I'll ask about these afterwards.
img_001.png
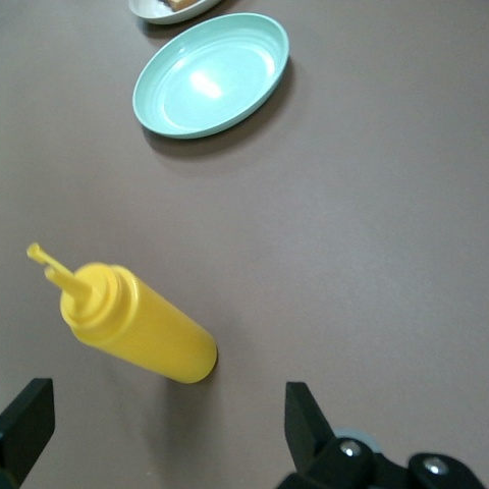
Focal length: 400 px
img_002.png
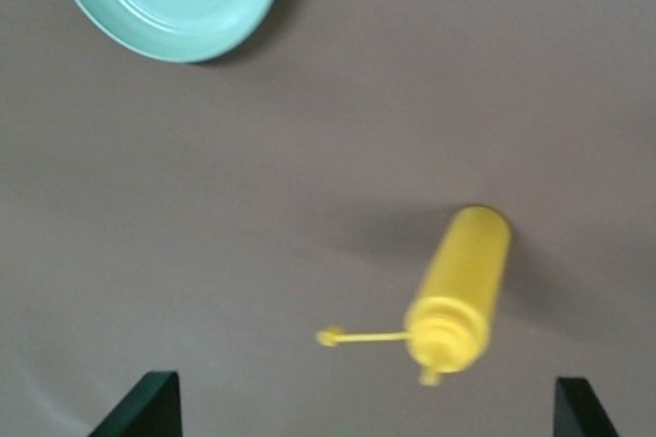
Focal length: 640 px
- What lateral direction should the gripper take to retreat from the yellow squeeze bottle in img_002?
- Left.
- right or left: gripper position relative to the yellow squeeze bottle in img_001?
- Right.
